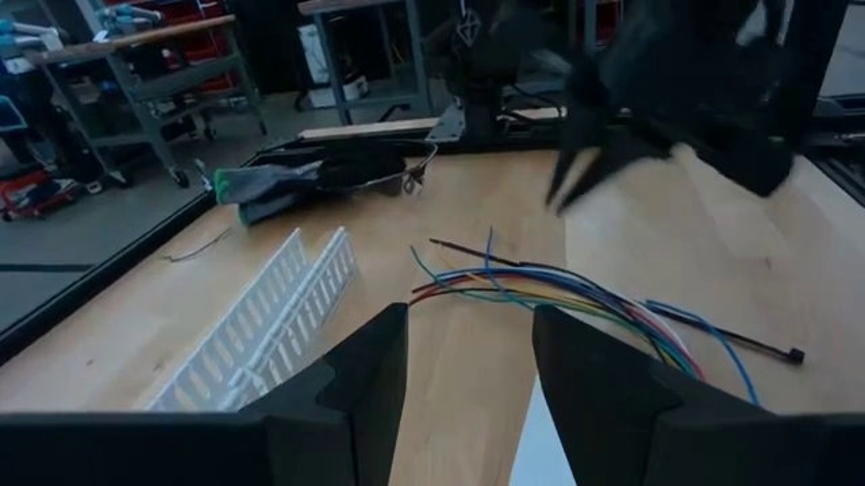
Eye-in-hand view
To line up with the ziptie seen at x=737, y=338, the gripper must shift right.
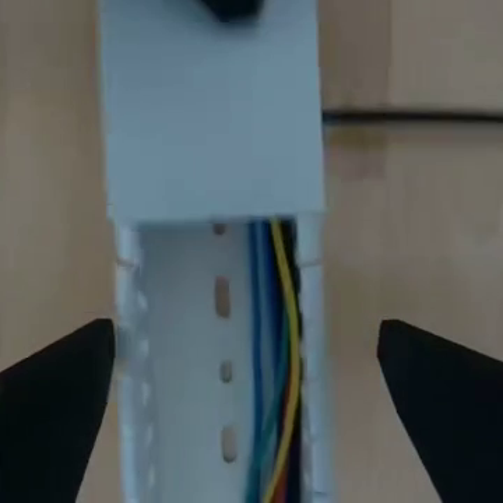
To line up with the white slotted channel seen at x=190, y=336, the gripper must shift left.
